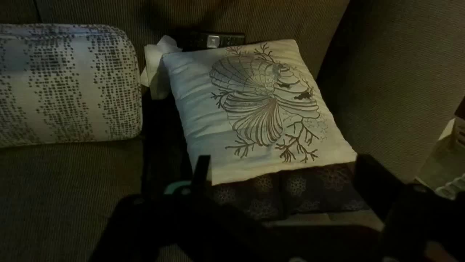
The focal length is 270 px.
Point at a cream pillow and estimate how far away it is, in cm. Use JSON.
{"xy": [261, 109], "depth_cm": 61.8}
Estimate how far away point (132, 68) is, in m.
0.627
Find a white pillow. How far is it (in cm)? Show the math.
Position in the image: (73, 87)
Endpoints: (70, 24), (71, 142)
Size in the image = √((71 - 70)² + (142 - 24)²) = 118 px
Actual size ≈ 28.0 cm
Depth = focal length · actual size / size in the image = 270 · 28.0 / 118 = 64.1 cm
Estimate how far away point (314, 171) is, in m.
0.679
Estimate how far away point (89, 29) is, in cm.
62.0
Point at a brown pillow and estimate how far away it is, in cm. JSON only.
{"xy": [298, 187], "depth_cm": 66.1}
